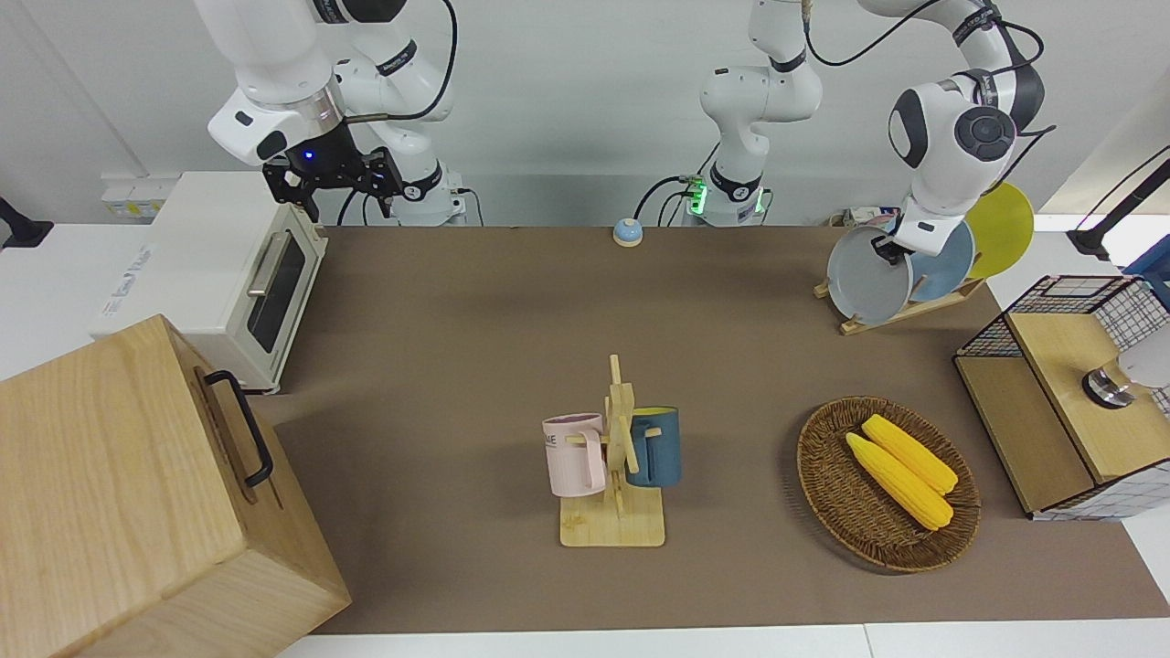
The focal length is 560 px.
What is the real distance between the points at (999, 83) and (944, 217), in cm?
18.1
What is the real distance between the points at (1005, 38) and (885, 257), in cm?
34.5
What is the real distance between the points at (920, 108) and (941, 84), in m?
0.047
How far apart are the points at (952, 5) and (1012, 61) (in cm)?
11.6
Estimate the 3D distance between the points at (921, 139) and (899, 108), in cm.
6.1
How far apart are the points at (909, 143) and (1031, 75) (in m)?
0.164
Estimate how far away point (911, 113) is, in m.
0.767
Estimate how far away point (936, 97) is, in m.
0.751
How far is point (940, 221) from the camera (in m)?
0.813
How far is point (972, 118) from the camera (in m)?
0.699
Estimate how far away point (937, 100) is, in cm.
74.9
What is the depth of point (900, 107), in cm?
78.3
